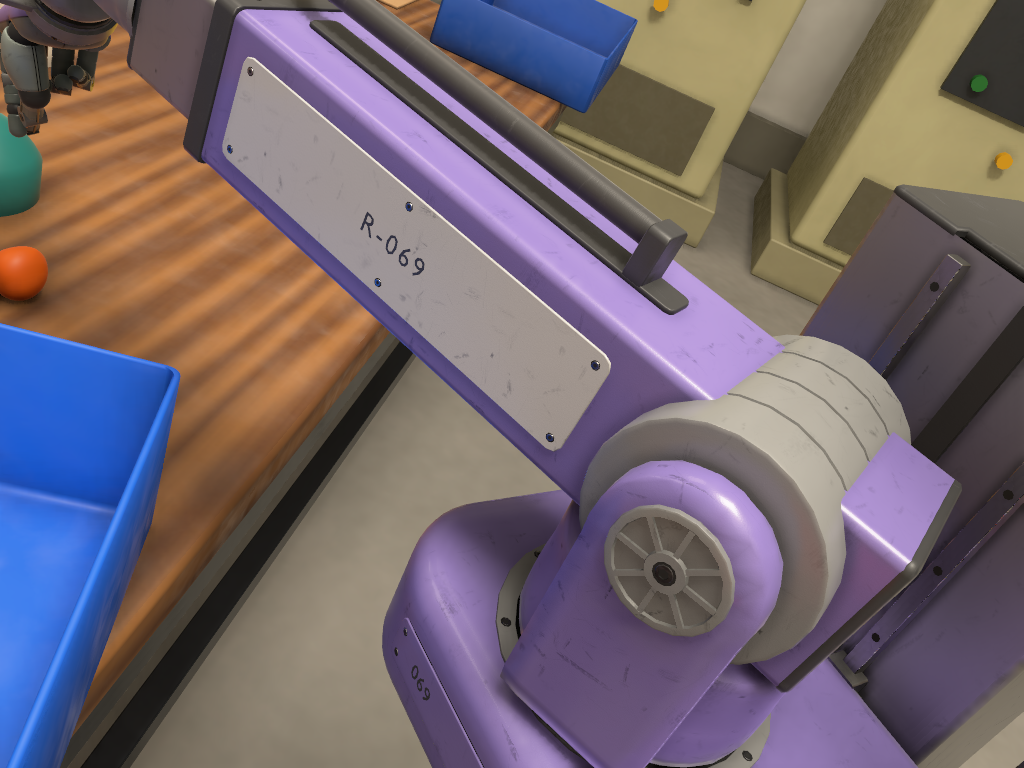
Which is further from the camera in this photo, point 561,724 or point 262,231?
point 262,231

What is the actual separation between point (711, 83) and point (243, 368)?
10.096ft

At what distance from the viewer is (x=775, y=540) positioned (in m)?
0.349

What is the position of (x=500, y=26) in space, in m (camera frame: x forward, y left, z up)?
(1.848, 0.023, 0.723)

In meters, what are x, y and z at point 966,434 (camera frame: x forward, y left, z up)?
(0.494, -0.246, -0.027)

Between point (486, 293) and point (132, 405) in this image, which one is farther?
point (132, 405)

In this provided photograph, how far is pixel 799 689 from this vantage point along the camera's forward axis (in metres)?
0.522

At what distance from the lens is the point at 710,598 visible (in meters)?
0.350

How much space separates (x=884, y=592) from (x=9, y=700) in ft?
1.653

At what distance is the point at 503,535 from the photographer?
53.4 centimetres

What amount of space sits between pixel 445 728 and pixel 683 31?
3434mm

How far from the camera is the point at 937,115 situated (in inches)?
134.14

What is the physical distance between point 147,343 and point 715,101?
10.263 feet

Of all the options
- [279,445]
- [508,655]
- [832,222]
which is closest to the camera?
[508,655]

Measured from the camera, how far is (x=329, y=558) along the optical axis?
185.1 centimetres

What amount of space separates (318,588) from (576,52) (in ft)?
3.874

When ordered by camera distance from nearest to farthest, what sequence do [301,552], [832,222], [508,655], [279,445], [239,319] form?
[508,655], [279,445], [239,319], [301,552], [832,222]

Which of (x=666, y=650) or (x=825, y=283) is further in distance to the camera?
(x=825, y=283)

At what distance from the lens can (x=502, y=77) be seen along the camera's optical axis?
1896mm

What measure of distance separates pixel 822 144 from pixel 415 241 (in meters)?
3.958

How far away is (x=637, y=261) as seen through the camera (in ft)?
1.368

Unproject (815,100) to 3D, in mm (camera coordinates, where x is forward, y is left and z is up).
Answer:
(4816, -1599, 1493)

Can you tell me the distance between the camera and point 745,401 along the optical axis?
1.239 ft
